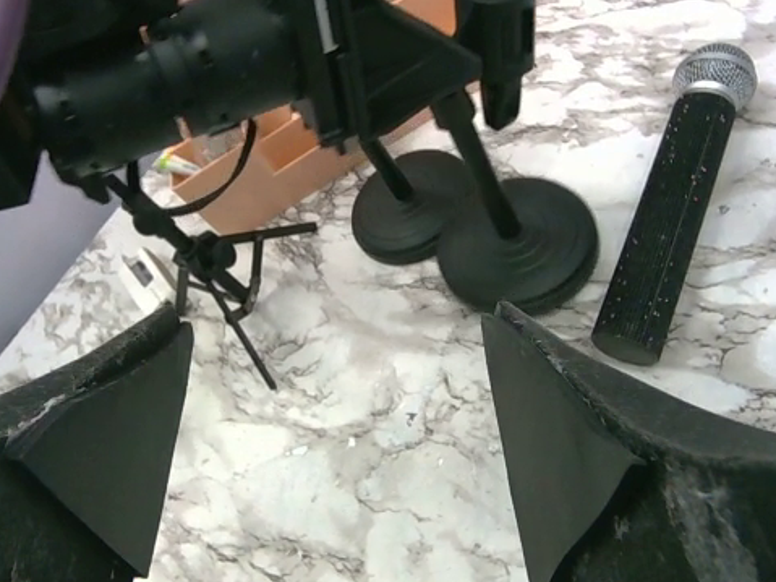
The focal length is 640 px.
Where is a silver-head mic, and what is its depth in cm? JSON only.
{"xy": [671, 222], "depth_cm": 38.0}
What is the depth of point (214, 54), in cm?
25.9
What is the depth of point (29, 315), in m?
0.792
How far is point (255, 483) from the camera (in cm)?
45.5
